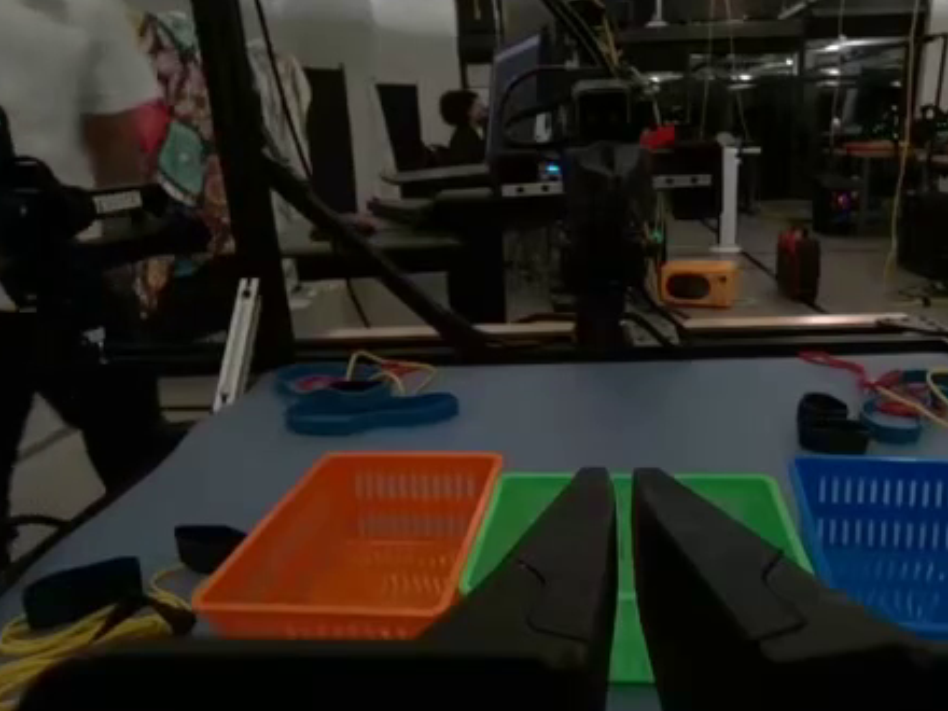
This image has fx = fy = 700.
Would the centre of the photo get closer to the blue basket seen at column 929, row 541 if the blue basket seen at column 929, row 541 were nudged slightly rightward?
no
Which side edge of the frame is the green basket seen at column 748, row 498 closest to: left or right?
right
